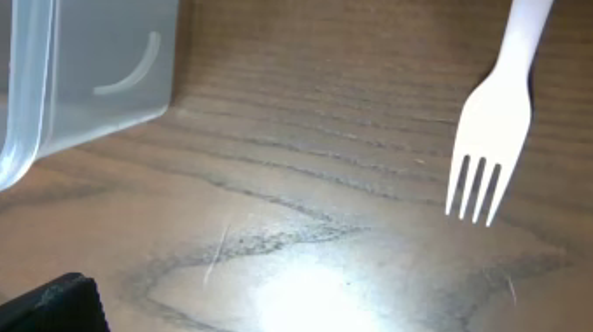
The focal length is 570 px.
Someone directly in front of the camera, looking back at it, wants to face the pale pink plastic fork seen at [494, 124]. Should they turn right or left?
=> left
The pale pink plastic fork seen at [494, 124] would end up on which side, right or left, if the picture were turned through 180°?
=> left
